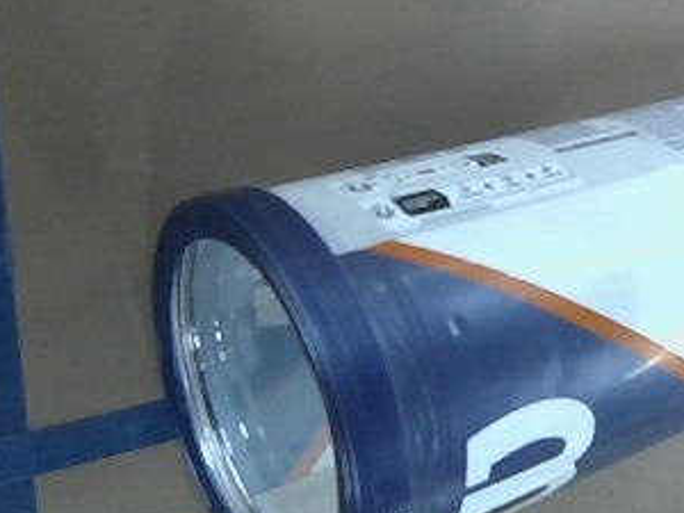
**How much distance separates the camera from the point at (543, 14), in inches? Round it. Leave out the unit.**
10

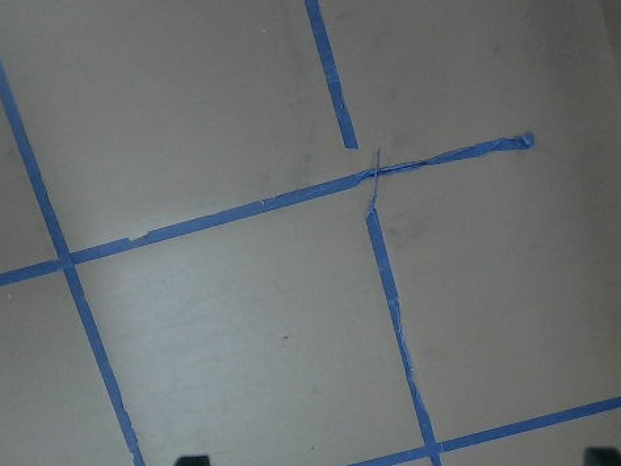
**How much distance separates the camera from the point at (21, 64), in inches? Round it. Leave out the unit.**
19

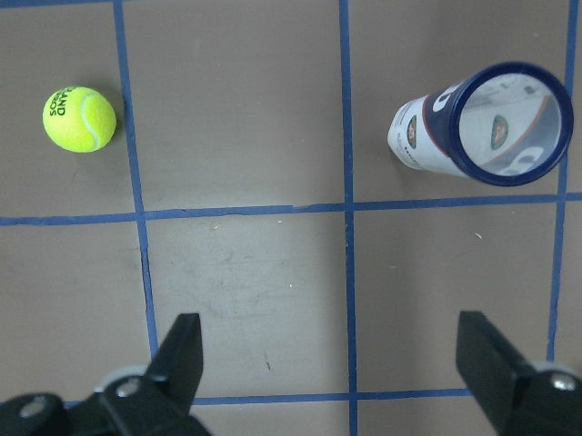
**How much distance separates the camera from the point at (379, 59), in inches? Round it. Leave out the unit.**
18

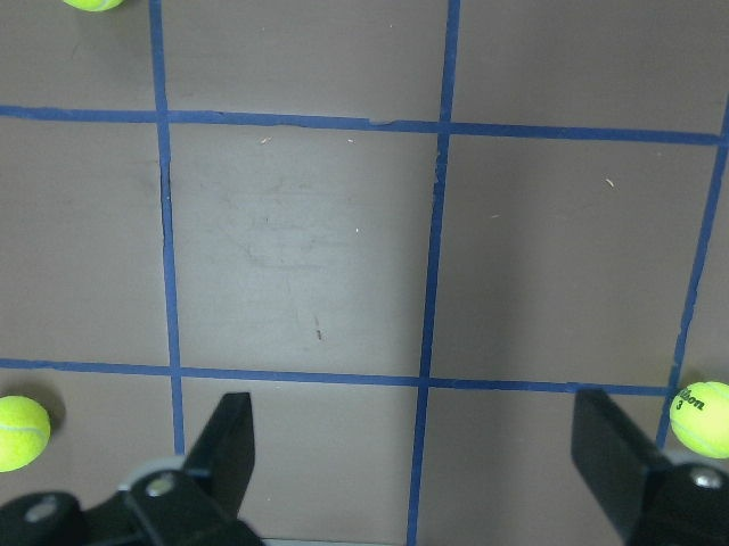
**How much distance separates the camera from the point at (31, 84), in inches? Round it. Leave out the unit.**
18

